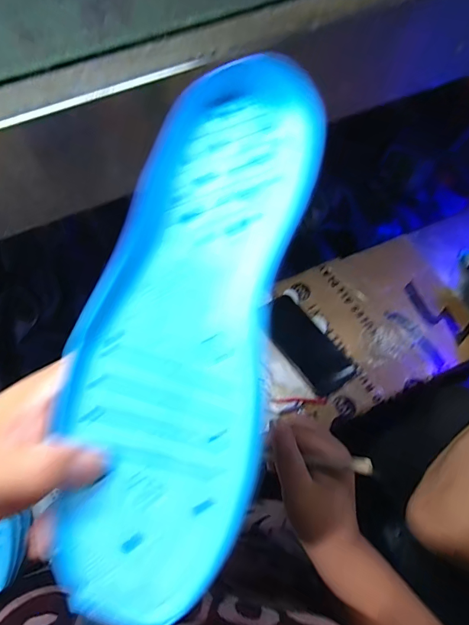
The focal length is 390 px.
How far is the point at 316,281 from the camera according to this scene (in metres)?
0.69

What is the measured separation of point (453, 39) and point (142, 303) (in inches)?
15.45

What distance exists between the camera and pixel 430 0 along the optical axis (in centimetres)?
33.2

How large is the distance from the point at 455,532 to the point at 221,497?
32.7cm

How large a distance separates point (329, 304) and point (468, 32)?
0.38 m

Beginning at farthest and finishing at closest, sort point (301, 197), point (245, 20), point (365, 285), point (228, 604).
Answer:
1. point (365, 285)
2. point (245, 20)
3. point (228, 604)
4. point (301, 197)

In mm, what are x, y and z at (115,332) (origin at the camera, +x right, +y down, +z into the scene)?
(-62, 11, 199)

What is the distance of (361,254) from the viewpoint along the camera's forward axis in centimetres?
70.4

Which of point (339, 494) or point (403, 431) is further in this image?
point (403, 431)

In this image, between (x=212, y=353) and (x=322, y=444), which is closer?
(x=212, y=353)

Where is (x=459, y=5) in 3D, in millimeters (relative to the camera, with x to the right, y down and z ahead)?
(191, -262, 349)

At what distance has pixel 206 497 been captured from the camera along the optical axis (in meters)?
0.18

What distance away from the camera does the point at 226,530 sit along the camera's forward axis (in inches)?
6.70

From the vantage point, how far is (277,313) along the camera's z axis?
2.111ft

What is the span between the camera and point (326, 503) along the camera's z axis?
324 mm

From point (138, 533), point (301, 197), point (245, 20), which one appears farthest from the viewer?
point (245, 20)

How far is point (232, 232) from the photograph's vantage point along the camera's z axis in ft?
0.71

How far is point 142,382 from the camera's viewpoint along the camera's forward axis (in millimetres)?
197

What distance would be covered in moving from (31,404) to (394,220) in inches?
35.61

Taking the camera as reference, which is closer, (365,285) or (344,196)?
(365,285)

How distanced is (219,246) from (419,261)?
597mm

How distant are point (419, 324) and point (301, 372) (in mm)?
215

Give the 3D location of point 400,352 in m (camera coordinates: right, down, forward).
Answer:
(0.256, 0.063, 0.629)
